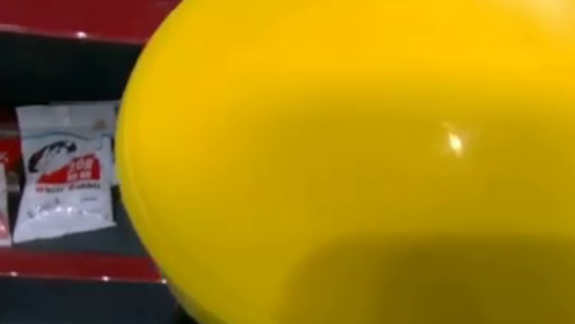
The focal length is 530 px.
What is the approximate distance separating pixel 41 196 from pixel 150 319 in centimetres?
41.1

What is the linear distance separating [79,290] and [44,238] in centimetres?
39.3

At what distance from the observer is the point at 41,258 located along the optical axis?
2.468 feet

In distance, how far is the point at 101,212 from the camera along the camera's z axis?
0.769 m

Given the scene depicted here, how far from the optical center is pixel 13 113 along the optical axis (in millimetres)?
911

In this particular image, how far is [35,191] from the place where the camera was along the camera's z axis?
2.526ft

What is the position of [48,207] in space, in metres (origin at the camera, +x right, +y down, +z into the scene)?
(-0.329, 0.065, 0.762)

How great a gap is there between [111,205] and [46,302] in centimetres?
45.4

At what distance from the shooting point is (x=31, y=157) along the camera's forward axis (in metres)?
0.793

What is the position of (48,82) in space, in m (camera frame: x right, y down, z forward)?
(-0.379, -0.124, 0.898)

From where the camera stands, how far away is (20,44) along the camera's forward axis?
84.5cm

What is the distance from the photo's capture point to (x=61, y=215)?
29.90 inches

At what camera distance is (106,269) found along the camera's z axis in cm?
75.2

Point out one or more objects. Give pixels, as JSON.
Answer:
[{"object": "yellow-lidded canister", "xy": [412, 147]}]
